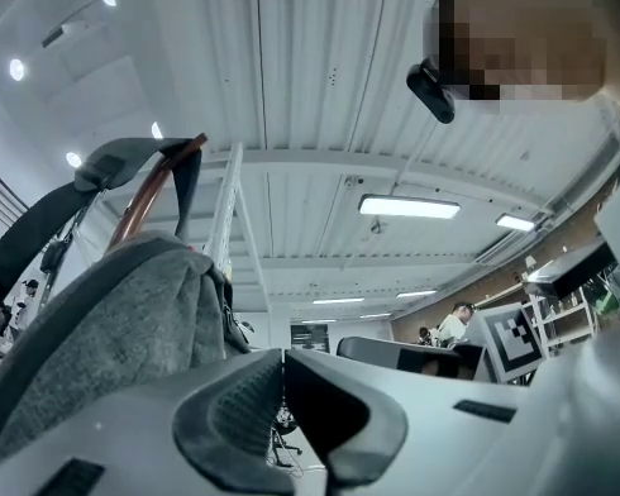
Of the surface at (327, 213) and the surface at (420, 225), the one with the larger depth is the surface at (420, 225).
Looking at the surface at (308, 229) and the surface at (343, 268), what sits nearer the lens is the surface at (308, 229).
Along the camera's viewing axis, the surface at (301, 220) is 8.1 ft out.
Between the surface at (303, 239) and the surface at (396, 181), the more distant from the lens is the surface at (303, 239).
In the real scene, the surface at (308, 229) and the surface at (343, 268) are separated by 3.7 ft, point to point.
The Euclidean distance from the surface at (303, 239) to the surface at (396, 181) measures 5.1 ft.
